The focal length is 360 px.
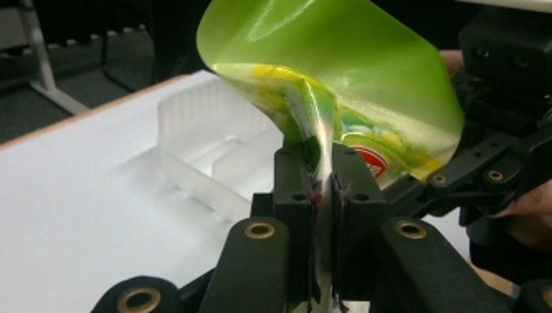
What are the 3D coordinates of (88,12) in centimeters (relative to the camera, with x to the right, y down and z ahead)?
(-108.4, -83.1, 209.0)

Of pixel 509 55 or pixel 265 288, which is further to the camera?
pixel 509 55

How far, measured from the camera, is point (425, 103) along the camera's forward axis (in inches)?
6.86

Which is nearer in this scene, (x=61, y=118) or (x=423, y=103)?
(x=423, y=103)

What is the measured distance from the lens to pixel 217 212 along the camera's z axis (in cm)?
37.6

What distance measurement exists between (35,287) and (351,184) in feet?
1.034

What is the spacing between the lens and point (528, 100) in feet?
0.574

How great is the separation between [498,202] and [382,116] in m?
0.064

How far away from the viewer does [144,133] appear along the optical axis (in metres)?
0.481

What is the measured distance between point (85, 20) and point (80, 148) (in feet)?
6.639

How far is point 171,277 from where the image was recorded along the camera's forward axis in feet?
1.032

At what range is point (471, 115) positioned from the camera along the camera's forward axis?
18.9 centimetres

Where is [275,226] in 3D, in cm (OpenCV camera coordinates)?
(0.0, 1.4, 7.4)

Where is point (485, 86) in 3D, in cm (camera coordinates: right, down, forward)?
(11.3, -3.8, 19.2)

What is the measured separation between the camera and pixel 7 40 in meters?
1.489

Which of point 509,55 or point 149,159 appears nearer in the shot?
point 509,55

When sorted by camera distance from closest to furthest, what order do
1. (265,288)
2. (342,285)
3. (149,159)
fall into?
1. (265,288)
2. (342,285)
3. (149,159)

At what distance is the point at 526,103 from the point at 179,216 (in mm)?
311

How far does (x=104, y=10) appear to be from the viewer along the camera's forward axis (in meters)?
2.161

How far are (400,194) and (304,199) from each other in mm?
83

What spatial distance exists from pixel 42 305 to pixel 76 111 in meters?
1.498

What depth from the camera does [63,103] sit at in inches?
63.57

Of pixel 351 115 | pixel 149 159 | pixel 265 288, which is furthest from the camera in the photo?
pixel 149 159
